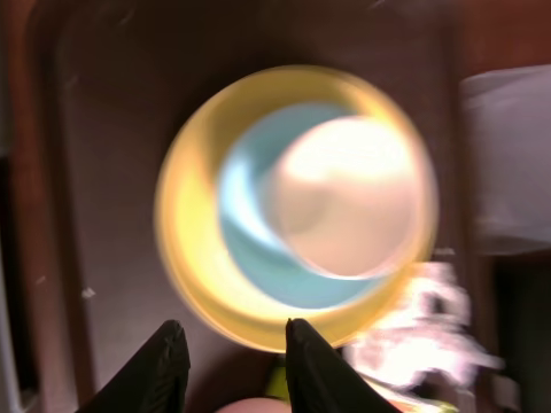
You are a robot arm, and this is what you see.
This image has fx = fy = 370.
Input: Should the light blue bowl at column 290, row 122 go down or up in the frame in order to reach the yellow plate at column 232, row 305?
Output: down
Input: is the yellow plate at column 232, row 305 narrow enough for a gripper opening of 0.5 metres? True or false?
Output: true
